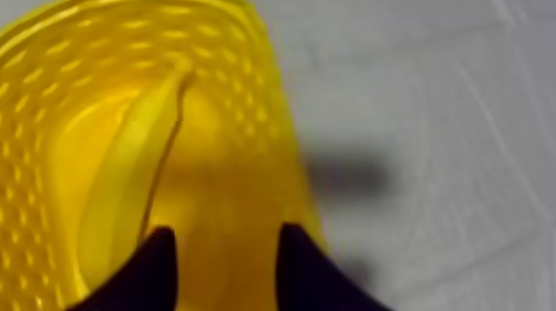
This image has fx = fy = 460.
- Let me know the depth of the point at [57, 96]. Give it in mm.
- ~280 mm.
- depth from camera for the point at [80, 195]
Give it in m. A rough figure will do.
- ~0.29 m.
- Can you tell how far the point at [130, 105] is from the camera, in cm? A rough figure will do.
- ~31 cm.
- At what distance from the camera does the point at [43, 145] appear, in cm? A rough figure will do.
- ~29 cm.
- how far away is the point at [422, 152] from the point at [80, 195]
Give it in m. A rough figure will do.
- ~0.25 m.
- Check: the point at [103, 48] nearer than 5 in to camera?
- No.
